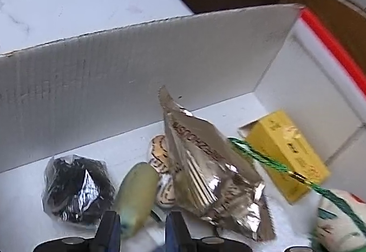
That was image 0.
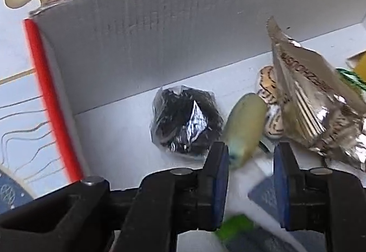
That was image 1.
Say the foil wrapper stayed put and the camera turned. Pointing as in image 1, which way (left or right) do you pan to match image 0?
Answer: right
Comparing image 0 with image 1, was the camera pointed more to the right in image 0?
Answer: yes
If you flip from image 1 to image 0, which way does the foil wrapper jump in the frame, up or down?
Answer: down
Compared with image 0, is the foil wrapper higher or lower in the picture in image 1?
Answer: higher
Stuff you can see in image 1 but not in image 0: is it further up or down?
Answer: down
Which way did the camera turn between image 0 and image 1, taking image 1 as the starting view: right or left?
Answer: right
